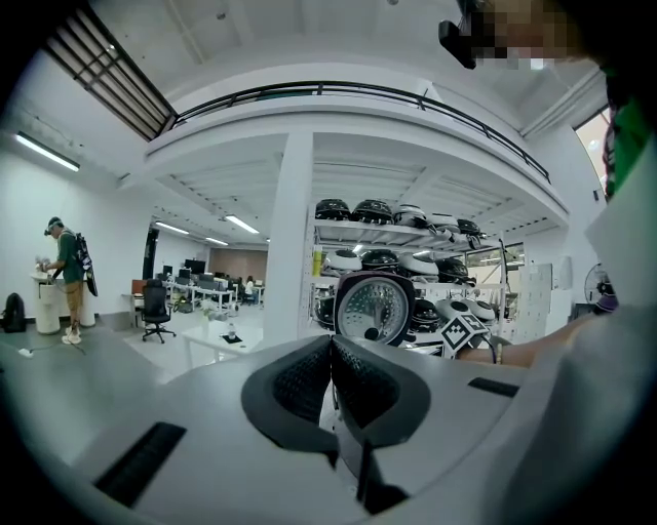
Q1. Straight-line distance, the spot at pixel (386, 253) to the spot at pixel (358, 120), in mm?
A1. The distance is about 1233 millimeters.

Q2. Straight-line distance, the spot at pixel (374, 136) to the spot at pixel (288, 176), in mm?
A2. The distance is about 817 millimeters.

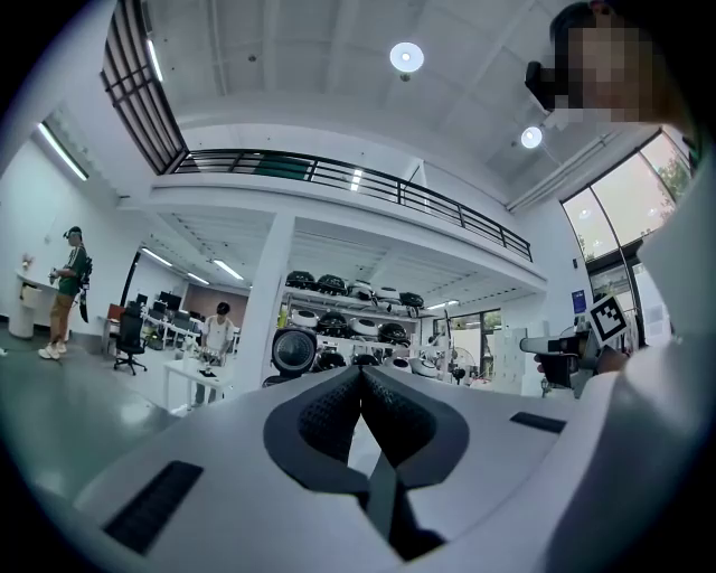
Q3. Straight-line distance, the spot at pixel (499, 282) to the spot at pixel (373, 190), in mm?
A3. The distance is about 3722 millimeters.

Q4. Straight-line distance, the spot at pixel (346, 176) to the spot at pixel (246, 276), in mm?
A4. The distance is about 4792 millimeters.

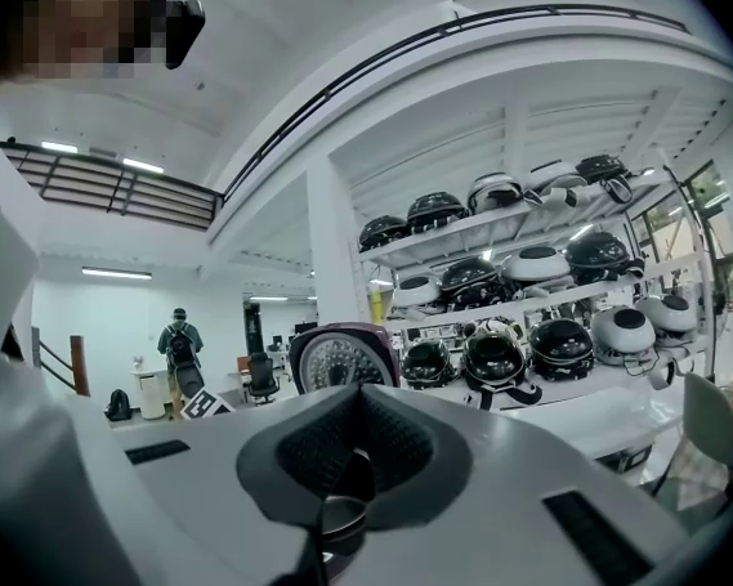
Q5. Straight-line distance, the spot at pixel (313, 368) to the spot at pixel (349, 125), in mm?
A5. The distance is about 1510 millimeters.

Q6. Straight-line distance, the spot at pixel (492, 165) to the spot at pixel (222, 249), in mm?
A6. The distance is about 3544 millimeters.

